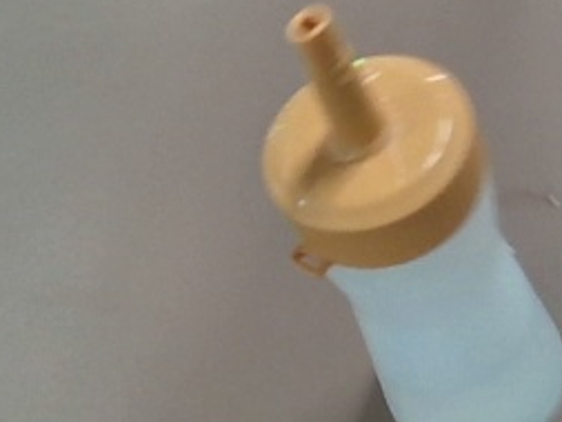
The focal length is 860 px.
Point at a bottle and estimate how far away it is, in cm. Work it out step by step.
Position in the image: (374, 156)
Edges: (309, 270), (494, 200)
Size in the image = √((494 − 309)² + (270 − 200)²) = 198 px
Actual size ≈ 5.0 cm
Depth = focal length × actual size / size in the image = 860 × 5.0 / 198 = 21.7 cm
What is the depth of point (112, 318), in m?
0.401
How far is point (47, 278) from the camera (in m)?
0.427
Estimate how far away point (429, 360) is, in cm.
25.4
